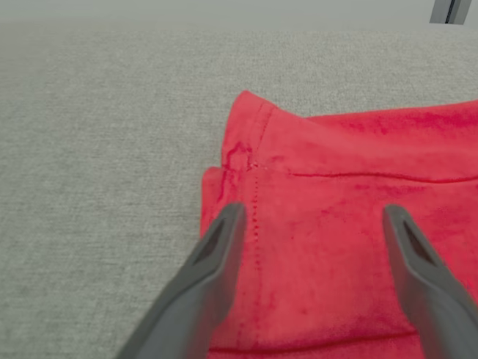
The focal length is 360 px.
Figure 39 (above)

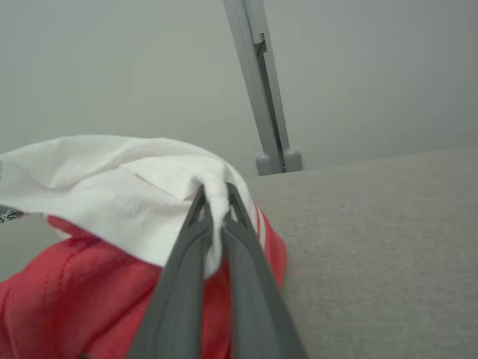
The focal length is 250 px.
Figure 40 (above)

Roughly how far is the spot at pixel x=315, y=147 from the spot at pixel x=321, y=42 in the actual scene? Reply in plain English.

~22.1 centimeters

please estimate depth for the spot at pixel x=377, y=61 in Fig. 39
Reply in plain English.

Looks like 25.1 centimeters.

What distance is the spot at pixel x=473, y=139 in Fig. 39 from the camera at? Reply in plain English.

Looks like 16.8 centimeters.

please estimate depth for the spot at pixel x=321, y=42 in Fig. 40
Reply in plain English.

Estimated at 46.4 centimeters.

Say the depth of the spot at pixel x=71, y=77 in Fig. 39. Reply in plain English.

That's 26.6 centimeters.

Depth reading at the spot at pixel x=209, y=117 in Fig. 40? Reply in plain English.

Close to 58.8 centimeters.

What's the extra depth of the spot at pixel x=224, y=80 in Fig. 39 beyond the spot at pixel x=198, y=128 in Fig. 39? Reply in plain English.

That's about 4.0 centimeters.

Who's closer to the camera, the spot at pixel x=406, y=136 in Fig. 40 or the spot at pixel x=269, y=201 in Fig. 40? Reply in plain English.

Pretty sure it's the spot at pixel x=269, y=201 in Fig. 40.

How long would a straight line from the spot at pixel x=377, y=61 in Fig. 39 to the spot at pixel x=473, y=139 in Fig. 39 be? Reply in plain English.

Around 10.8 centimeters.

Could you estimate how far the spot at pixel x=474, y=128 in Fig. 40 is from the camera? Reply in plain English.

49.0 centimeters or so.

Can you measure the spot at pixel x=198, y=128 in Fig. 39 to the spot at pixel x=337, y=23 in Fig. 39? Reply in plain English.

That's roughly 52.5 centimeters.

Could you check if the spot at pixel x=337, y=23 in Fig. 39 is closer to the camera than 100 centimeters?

yes

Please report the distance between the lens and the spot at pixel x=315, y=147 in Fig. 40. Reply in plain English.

Estimated at 58.7 centimeters.

